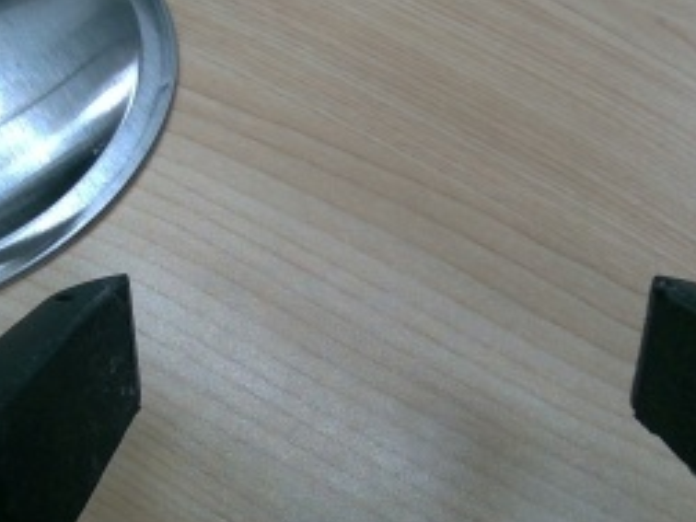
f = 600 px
1. What's the depth to the point at <167, 343>?
A: 130 millimetres
B: 249 millimetres
A
2. Which of these two is further from the camera: the point at <470, 114>, the point at <584, 481>?
A: the point at <584, 481>
B: the point at <470, 114>
B
3. Order the point at <385, 423> and the point at <205, 59> by distance to the camera: which is closest?
A: the point at <205, 59>
B: the point at <385, 423>
B
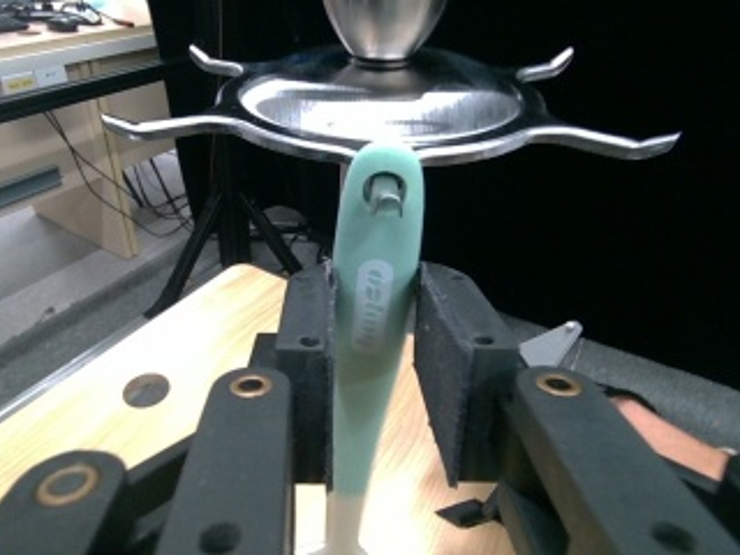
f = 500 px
4. What's the depth to the point at <70, 445>?
A: 463 millimetres
B: 286 millimetres
C: 176 millimetres
A
5. Which of these two is further from the camera: the point at <627, 313>, the point at <454, 135>?
A: the point at <627, 313>
B: the point at <454, 135>
A
6. Order the point at <105, 174> and the point at <428, 447> by distance to the camera: which is closest?
A: the point at <428, 447>
B: the point at <105, 174>
A
